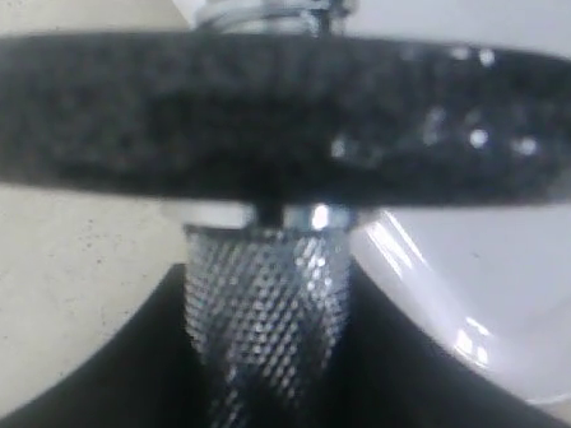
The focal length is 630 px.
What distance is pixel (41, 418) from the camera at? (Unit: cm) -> 7.2
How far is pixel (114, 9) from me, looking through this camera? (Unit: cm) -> 21.1
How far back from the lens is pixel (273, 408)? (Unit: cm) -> 9.2
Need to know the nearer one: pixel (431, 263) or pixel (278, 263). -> pixel (278, 263)
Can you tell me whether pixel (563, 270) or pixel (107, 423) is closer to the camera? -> pixel (107, 423)
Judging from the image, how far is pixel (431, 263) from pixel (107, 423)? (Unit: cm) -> 13.2
